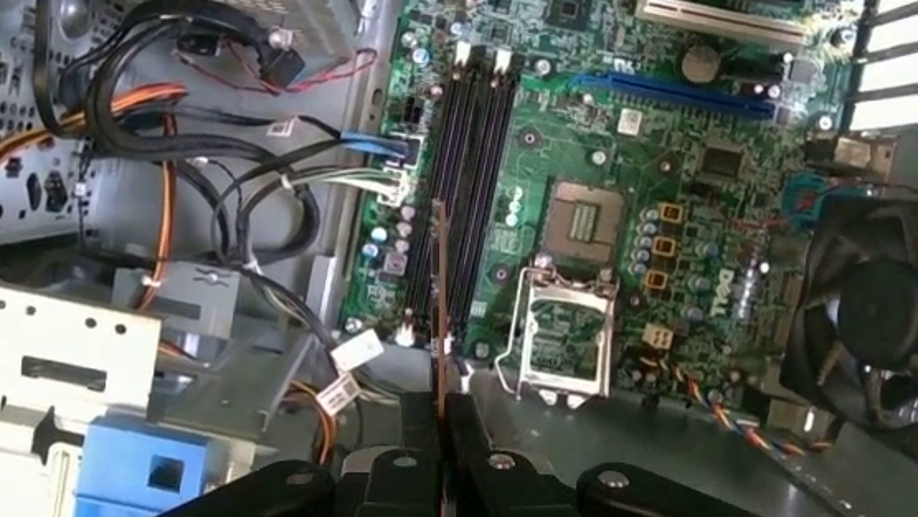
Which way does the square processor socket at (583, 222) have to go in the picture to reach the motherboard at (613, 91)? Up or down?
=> up
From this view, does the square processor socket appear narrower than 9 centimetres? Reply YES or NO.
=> YES
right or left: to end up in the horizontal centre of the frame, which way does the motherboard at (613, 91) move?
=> left
